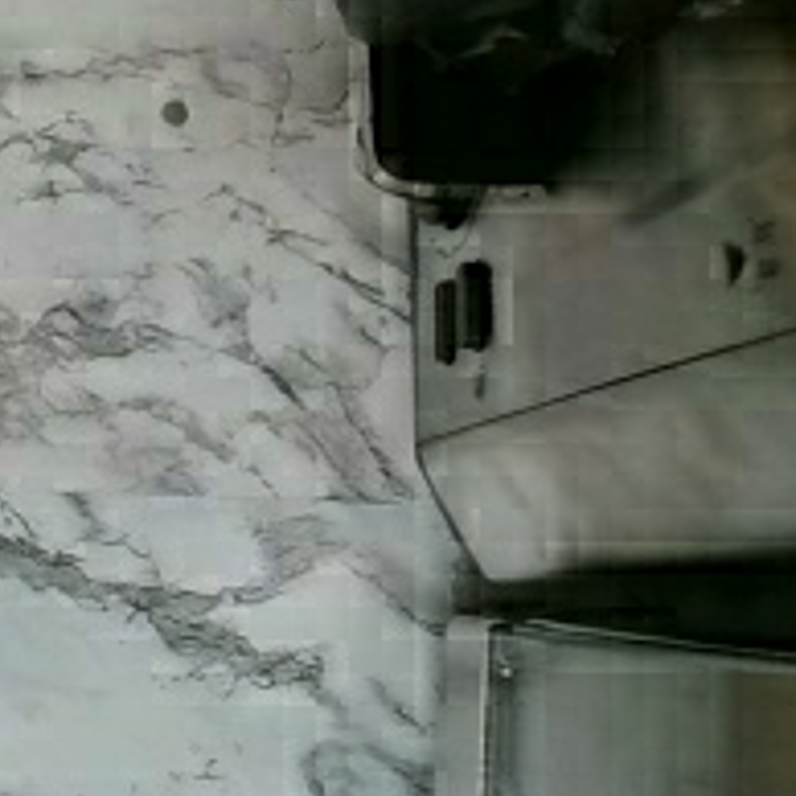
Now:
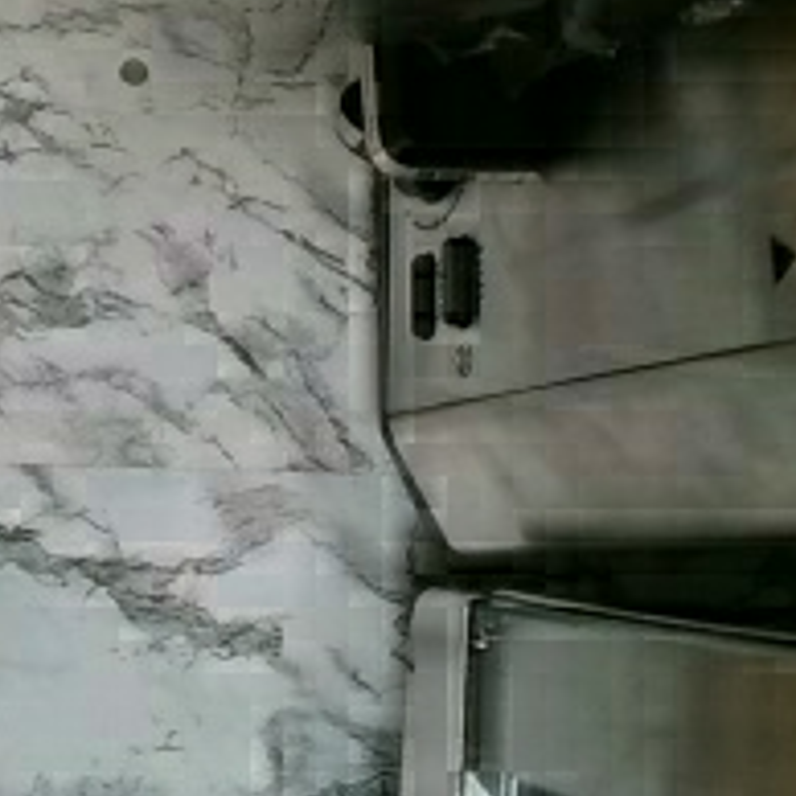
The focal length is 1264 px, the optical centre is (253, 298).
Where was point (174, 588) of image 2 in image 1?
[214, 617]
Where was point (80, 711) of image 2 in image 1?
[117, 736]
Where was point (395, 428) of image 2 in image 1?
[427, 456]
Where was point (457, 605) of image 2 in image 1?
[479, 631]
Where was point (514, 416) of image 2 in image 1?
[522, 434]
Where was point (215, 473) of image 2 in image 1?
[255, 502]
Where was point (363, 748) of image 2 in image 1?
[408, 784]
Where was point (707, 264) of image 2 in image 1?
[676, 270]
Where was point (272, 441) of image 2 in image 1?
[312, 470]
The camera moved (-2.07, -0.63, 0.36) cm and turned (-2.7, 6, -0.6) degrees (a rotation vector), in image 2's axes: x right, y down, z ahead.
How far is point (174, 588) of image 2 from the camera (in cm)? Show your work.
Match in image 1: (214, 617)
Lens distortion: small
Corrected for the turn = (214, 617) rotated by (2.7, -6, 0.6) degrees = (79, 556)
Shift in x = 79 - 174 = -95 px
Pixels from centre = 79 - 253 = -174 px
Depth = (focal length × move right - pixels from centre × move ahead) / shift = (1264 × (-2.07) - (-174) × 0.36) / (-95) = (-2616.48 - (-62.64)) / (-95) = -2553.84 / (-95) = 26.9 cm
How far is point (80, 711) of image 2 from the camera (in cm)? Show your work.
Match in image 1: (117, 736)
Lens distortion: small
Corrected for the turn = (117, 736) rotated by (2.7, -6, 0.6) degrees = (-20, 675)
Shift in x = -20 - 80 = -100 px
Pixels from centre = -20 - 253 = -273 px
Depth = (focal length × move right - pixels from centre × move ahead) / shift = (1264 × (-2.07) - (-273) × 0.36) / (-100) = (-2616.48 - (-98.28)) / (-100) = -2518.2 / (-100) = 25.2 cm
